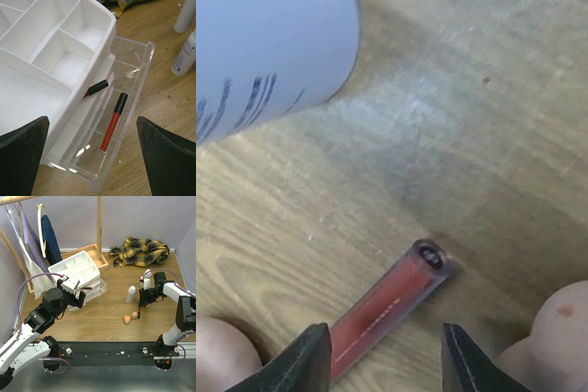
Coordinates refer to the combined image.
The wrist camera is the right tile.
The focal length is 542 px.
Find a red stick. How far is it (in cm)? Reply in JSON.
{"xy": [389, 296], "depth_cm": 15.7}
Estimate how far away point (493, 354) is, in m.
0.16
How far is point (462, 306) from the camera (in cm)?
15.8
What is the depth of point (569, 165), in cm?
12.9
